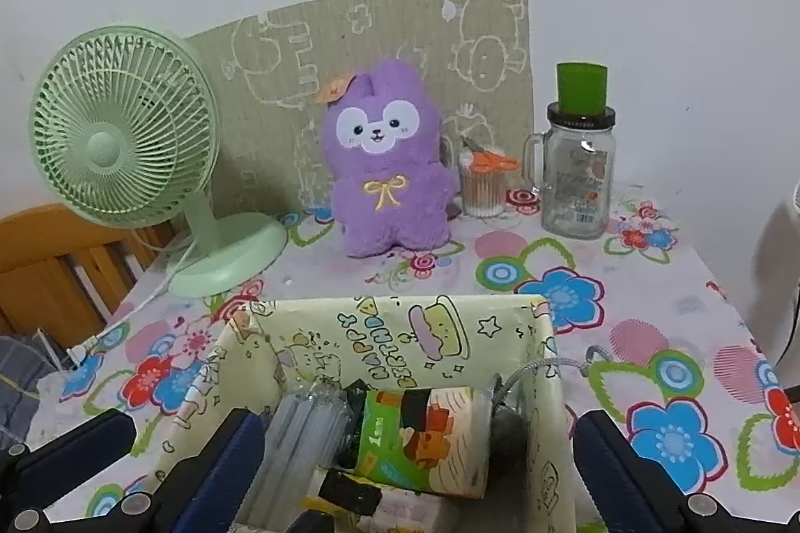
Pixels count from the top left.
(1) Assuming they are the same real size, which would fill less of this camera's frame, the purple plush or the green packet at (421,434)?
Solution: the purple plush
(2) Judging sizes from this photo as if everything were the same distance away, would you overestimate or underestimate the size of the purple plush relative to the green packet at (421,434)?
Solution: underestimate
